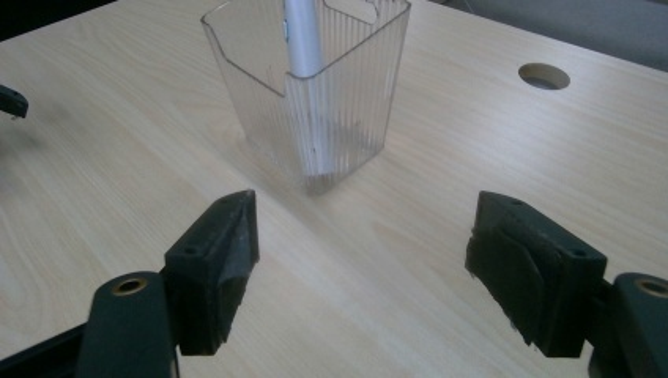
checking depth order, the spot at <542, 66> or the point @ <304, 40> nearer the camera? the point @ <304, 40>
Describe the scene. A clear, ribbed container stands on a pale wood-grain tabletop with a long white object inside it. Two black gripper fingers reach in from the lower left and lower right. There is a round hole in the tabletop at the upper right, and part of a dark object shows at the left edge.
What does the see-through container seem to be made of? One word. Plastic
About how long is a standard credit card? A standard credit card is about 8.6 centimetres long.
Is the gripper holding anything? No, it's open and empty.
